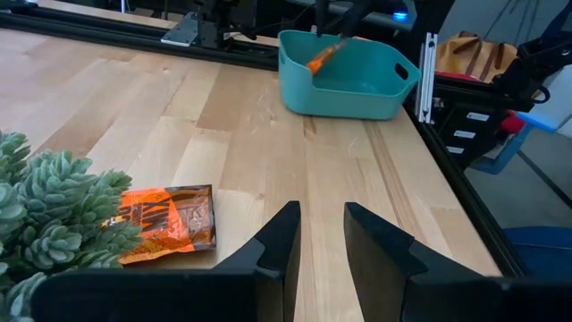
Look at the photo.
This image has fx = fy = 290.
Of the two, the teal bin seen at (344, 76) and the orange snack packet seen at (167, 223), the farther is the teal bin.
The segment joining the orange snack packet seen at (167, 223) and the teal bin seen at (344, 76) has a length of 40.8 cm.
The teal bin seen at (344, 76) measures 19.5 cm across.
